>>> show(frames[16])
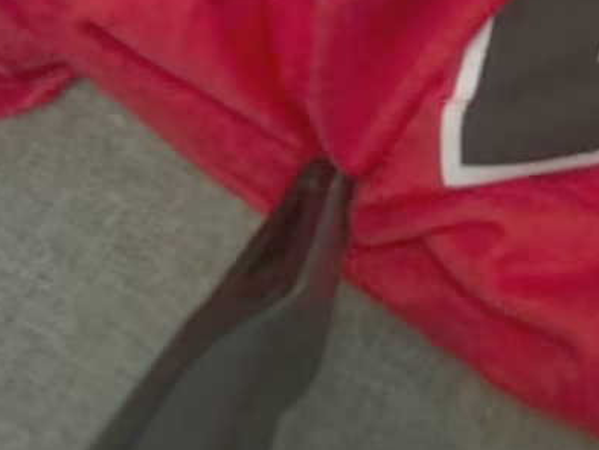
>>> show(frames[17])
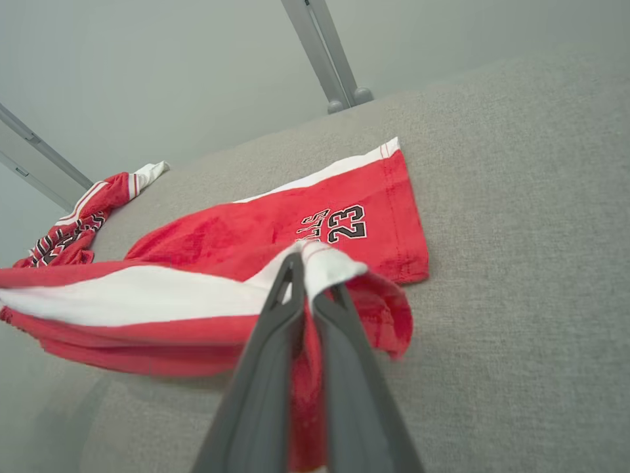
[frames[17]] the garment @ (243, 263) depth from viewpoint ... 0.272 m
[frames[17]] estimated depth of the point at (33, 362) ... 0.384 m
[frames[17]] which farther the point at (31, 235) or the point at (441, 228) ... The point at (31, 235)
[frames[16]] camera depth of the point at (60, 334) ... 0.097 m
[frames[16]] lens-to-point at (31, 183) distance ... 0.103 m
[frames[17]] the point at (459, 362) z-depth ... 0.185 m
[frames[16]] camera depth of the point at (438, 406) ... 0.086 m
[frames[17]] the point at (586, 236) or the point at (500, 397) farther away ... The point at (586, 236)
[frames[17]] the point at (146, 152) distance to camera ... 0.978 m
